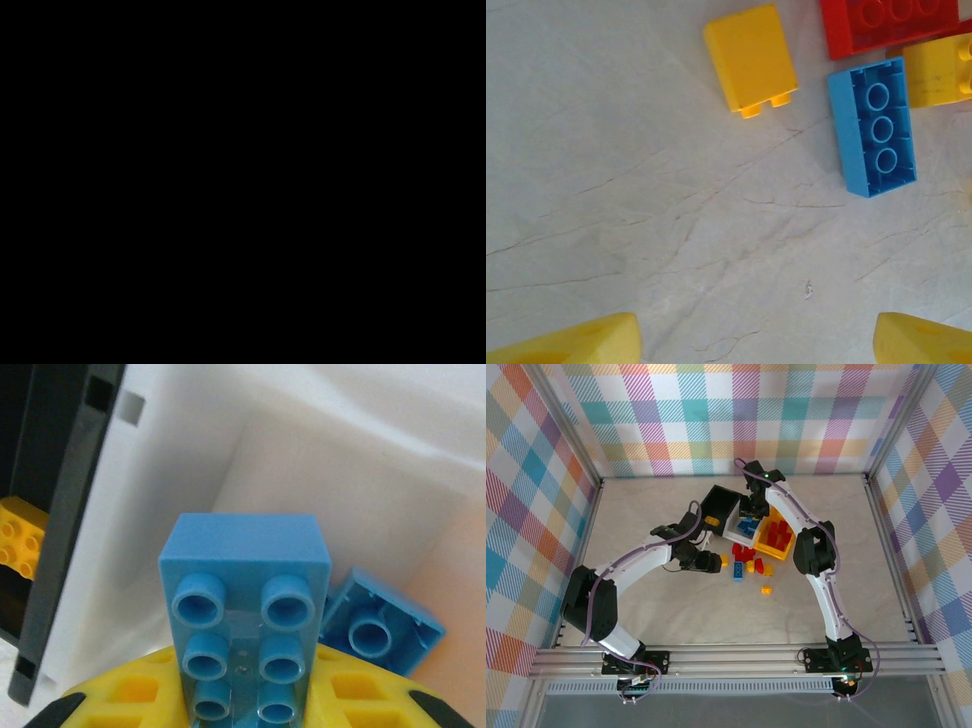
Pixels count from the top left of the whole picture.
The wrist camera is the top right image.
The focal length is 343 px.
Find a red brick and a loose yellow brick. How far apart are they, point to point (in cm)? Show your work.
Red brick: pixel (890, 22), depth ≈ 15.9 cm
Loose yellow brick: pixel (751, 57), depth ≈ 14.8 cm
Difference across the image ≈ 6.9 cm
Depth difference = 15.9 - 14.8 = 1.1 cm
Distance = √(difference across the image² + depth difference²) = √(6.9² + 1.1²) = 7.0 cm
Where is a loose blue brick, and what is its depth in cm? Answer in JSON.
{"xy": [873, 126], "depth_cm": 16.6}
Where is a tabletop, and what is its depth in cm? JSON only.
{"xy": [655, 209], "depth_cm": 16.4}
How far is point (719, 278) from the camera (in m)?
0.182
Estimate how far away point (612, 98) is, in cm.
14.8
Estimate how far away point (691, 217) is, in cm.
17.0
